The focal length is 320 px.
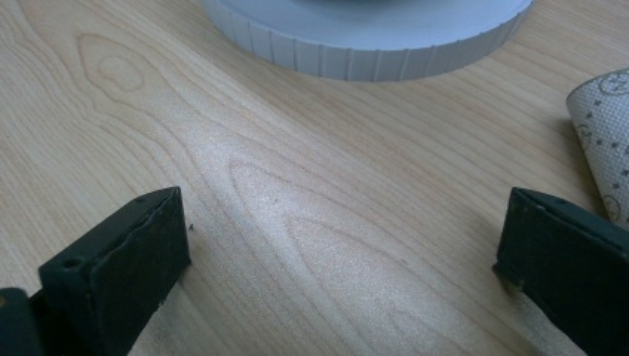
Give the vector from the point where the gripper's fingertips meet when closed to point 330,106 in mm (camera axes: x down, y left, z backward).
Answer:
(-33, 3, -8)

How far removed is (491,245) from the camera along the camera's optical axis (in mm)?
96

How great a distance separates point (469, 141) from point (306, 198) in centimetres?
6.1

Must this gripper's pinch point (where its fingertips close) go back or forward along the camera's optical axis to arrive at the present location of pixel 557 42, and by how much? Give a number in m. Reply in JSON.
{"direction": "forward", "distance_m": 0.023}

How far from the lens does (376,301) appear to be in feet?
0.29

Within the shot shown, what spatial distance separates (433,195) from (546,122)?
0.178ft

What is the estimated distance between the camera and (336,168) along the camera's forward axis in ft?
0.35

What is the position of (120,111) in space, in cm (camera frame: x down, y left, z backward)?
(-2.4, 7.2, -11.9)

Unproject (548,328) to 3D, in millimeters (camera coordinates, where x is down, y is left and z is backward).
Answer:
(40, -63, -85)

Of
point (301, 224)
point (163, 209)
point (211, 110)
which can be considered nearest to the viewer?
point (163, 209)

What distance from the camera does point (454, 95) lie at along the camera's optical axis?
12.2cm

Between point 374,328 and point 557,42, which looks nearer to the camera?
point 374,328

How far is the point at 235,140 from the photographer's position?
0.11 meters

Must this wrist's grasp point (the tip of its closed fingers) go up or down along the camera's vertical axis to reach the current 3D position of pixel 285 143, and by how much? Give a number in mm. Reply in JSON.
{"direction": "up", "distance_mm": 19}

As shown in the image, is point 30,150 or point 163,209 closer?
point 163,209

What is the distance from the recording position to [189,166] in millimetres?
108

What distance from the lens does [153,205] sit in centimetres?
7.1

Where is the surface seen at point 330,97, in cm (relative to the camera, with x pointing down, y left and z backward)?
(-3.0, -0.6, -12.2)

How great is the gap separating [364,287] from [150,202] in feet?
0.20

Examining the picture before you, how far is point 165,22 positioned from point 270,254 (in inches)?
4.54

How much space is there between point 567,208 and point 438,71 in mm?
74

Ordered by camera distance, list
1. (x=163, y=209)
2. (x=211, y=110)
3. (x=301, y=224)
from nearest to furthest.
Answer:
1. (x=163, y=209)
2. (x=301, y=224)
3. (x=211, y=110)

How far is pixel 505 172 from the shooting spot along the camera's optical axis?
107 mm

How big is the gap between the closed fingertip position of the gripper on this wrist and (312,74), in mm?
50

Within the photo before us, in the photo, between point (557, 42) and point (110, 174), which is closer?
point (110, 174)

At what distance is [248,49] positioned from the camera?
0.13 meters
